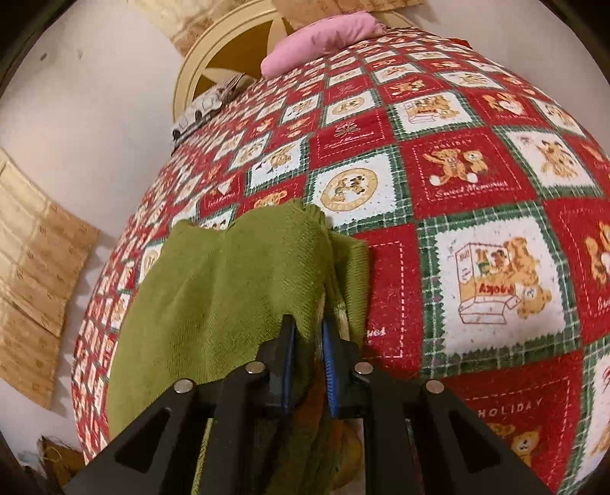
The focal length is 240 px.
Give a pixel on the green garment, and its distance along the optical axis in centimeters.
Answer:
[236,281], 13.6 centimeters

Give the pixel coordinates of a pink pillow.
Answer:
(325,38)

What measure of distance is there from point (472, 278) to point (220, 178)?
401mm

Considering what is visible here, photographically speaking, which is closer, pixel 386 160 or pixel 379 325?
pixel 379 325

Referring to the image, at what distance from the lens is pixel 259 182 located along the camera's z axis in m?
0.284

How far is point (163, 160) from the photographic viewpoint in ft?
5.869

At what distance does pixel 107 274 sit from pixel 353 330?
94.6 centimetres

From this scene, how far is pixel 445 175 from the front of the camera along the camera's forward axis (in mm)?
149

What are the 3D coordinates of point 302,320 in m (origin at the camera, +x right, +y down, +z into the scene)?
(-0.002, 0.027, 0.110)

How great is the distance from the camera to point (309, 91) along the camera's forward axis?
0.431 metres

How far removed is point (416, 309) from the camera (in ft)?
0.385

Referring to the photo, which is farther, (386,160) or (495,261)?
(386,160)

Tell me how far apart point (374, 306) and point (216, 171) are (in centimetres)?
41.1

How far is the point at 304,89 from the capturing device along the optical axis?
461mm

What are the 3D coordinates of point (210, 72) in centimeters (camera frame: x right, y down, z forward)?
(-65.9, -129.3, 110.0)

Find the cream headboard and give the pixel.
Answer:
[229,49]

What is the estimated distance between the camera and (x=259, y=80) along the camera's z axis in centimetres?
113.0

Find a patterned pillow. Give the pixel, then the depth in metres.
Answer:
(205, 107), 1.039 metres

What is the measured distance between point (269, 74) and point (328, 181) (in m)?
0.957

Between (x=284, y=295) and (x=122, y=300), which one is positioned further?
(x=122, y=300)

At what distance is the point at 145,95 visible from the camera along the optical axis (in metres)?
1.197
